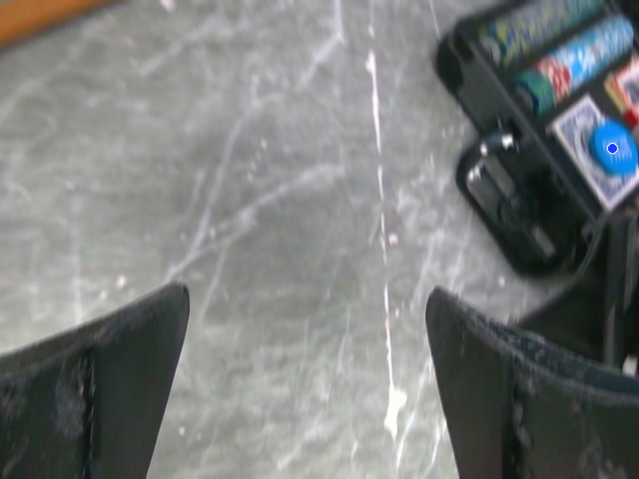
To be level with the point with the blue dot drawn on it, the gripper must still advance 8 inches.
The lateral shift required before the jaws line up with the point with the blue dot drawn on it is 10 inches to the right.
